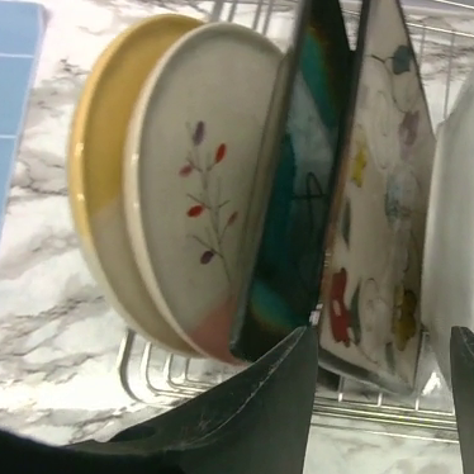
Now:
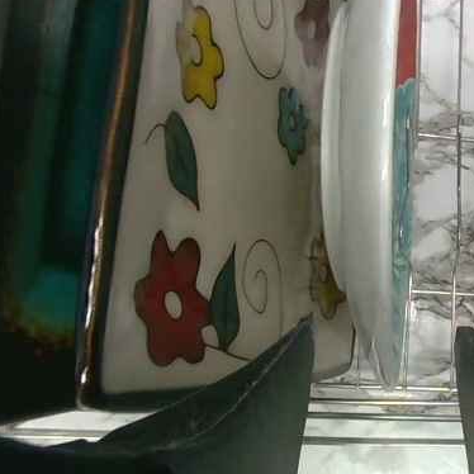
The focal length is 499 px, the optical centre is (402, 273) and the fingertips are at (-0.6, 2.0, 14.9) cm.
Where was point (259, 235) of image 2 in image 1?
[371, 274]
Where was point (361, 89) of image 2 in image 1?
[464, 181]
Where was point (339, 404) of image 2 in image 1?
[398, 426]
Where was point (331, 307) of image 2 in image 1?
[403, 341]
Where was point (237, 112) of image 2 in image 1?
[369, 189]
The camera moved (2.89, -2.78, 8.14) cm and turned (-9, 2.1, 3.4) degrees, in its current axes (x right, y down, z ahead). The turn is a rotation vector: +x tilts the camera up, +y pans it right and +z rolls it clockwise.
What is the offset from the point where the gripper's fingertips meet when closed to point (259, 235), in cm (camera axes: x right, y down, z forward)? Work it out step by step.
Same point in image 1: (371, 274)
Lens distortion: small
Without the rotation = (371, 274) rotated by (9, -2.1, -3.4) degrees = (350, 197)
Disparity in x = 350 − 259 = 91 px
Pixels from centre = 350 − 402 = -52 px
Depth = (focal length × move right − pixels from centre × move ahead) ÷ disparity = (499 × 2.89 − (-52) × 8.14) ÷ 91 = (1442.11 − (-423.28)) ÷ 91 = 1865.39 ÷ 91 = 20.5 cm
Right of the camera = (x − centre x) × depth ÷ focal length = (259 − 402) × 20.5 ÷ 499 = -5.9 cm
Down from the camera = (y − centre y) × depth ÷ focal length = (235 − 273) × 20.5 ÷ 499 = -1.6 cm
Offset = (right, down, depth) − fingertips = (-5.9, -1.6, 20.5) − (-0.6, 2.0, 14.9) = (-5.3, -3.6, 5.6) cm
If I closed now, would that point be between the fingertips? no
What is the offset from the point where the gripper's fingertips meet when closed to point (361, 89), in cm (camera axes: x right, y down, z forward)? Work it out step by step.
Same point in image 1: (464, 181)
Lens distortion: small
Without the rotation = (464, 181) rotated by (9, -2.1, -3.4) degrees = (440, 94)
Disparity in x = 440 − 361 = 79 px
Pixels from centre = 440 − 402 = 38 px
Depth = (focal length × move right − pixels from centre × move ahead) ÷ disparity = (499 × 2.89 − 38 × 8.14) ÷ 79 = (1442.11 − 309.32) ÷ 79 = 1132.79 ÷ 79 = 14.3 cm
Right of the camera = (x − centre x) × depth ÷ focal length = (361 − 402) × 14.3 ÷ 499 = -1.2 cm
Down from the camera = (y − centre y) × depth ÷ focal length = (89 − 273) × 14.3 ÷ 499 = -5.3 cm
Offset = (right, down, depth) − fingertips = (-1.2, -5.3, 14.3) − (-0.6, 2.0, 14.9) = (-0.6, -7.3, -0.6) cm
If I closed now, would that point be between the fingertips? no
